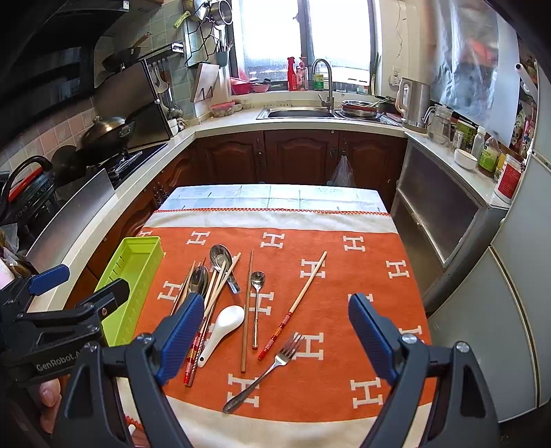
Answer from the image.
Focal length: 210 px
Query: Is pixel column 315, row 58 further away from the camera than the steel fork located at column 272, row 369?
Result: Yes
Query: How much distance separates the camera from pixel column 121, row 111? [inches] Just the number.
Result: 26.5
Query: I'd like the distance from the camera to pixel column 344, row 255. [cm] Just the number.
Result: 40.5
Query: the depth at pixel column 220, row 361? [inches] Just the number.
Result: 10.5
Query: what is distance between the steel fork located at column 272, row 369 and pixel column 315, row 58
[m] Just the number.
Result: 1.661
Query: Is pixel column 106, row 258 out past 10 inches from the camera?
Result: Yes
